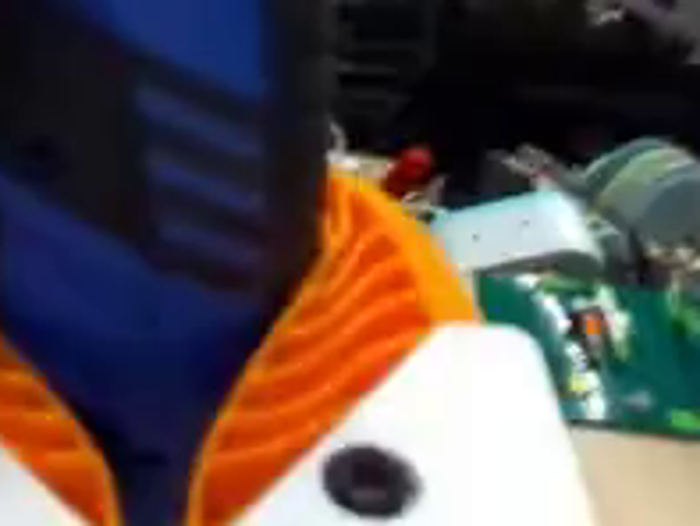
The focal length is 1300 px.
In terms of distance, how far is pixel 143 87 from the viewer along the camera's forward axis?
140 mm

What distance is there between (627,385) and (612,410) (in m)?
0.03

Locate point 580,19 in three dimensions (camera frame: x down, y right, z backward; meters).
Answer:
(-0.502, 0.464, -2.748)

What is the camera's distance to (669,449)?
32.87 inches

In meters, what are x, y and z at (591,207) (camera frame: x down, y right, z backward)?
(-0.049, 0.199, -1.151)

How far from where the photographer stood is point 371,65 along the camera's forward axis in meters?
2.96

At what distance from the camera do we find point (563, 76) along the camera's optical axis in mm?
2471

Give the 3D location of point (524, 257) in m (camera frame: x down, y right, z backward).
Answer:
(-0.006, 0.129, -1.040)

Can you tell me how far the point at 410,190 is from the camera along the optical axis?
1232 millimetres

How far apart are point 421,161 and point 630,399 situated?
16.34 inches

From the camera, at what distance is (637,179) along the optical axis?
1.22 meters

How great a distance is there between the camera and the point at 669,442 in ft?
2.76

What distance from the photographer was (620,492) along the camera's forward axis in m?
0.80

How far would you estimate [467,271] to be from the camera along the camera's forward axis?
102.3 centimetres
